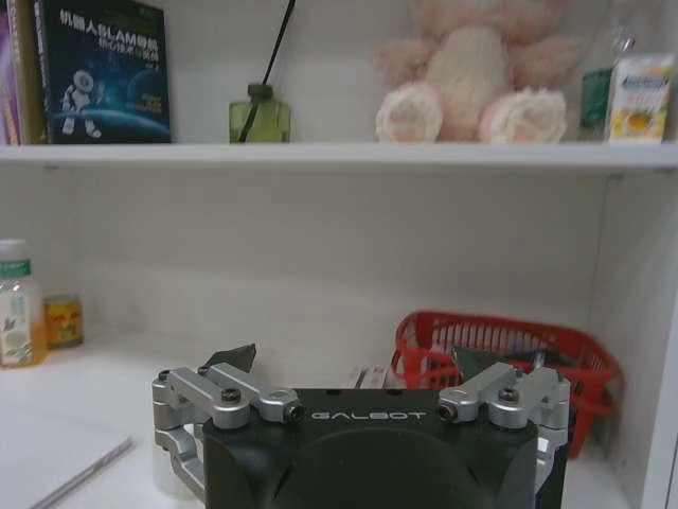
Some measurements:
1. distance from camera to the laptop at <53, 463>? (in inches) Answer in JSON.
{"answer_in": 16.7}
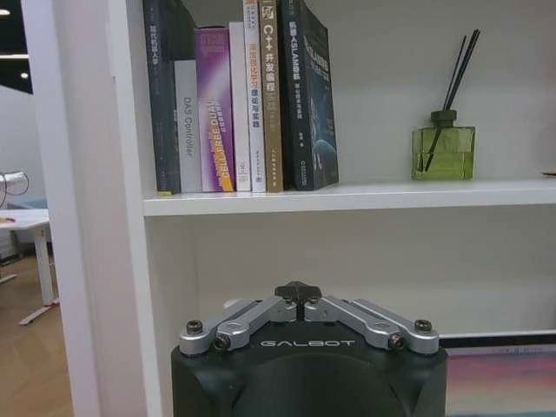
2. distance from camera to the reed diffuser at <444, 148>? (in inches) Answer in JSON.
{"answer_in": 23.1}
